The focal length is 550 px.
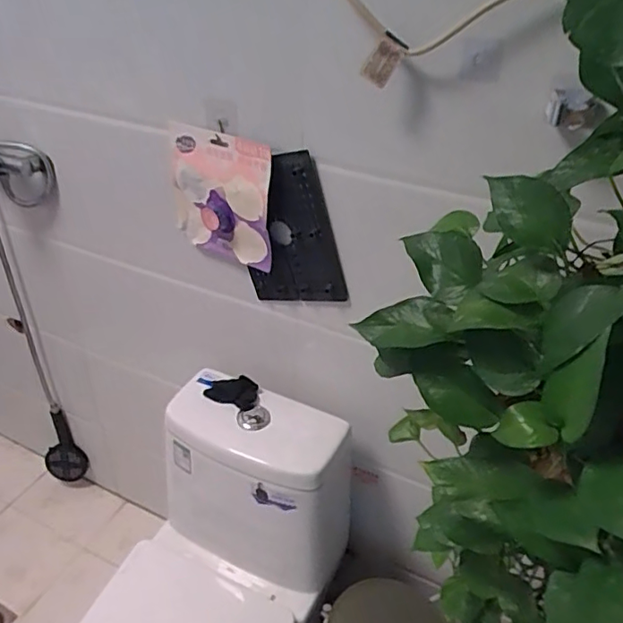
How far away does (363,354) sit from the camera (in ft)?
3.413

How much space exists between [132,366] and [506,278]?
113.0 centimetres

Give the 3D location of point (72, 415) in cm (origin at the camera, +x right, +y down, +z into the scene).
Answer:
(-71.3, 31.2, 165.8)

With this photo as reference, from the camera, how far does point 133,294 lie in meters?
1.245

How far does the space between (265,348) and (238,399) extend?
13.3 centimetres

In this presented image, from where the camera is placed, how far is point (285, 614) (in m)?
1.056

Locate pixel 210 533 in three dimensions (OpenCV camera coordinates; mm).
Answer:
(-225, 497, 1240)

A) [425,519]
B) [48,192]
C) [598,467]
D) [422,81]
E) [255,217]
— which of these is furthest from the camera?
[48,192]

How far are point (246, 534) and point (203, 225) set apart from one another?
0.694 m

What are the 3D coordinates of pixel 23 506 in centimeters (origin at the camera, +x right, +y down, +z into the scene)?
(-94.5, 64.0, 182.2)

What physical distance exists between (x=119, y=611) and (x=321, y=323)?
671 millimetres

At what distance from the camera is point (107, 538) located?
1.672 metres

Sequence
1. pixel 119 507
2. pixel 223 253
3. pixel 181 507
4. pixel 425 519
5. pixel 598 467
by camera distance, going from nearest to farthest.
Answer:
pixel 598 467 < pixel 425 519 < pixel 223 253 < pixel 181 507 < pixel 119 507

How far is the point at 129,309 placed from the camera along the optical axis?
1.278m

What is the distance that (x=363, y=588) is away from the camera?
111.1 centimetres

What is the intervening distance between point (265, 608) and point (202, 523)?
0.256 m

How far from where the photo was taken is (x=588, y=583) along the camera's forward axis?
0.360 metres

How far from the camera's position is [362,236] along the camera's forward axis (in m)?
0.870

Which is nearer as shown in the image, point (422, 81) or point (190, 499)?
point (422, 81)

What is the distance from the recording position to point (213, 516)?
1.243 metres

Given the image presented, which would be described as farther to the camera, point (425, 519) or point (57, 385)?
point (57, 385)

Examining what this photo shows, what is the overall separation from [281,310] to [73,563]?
1.118 metres

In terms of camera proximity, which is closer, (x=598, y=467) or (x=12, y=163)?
(x=598, y=467)
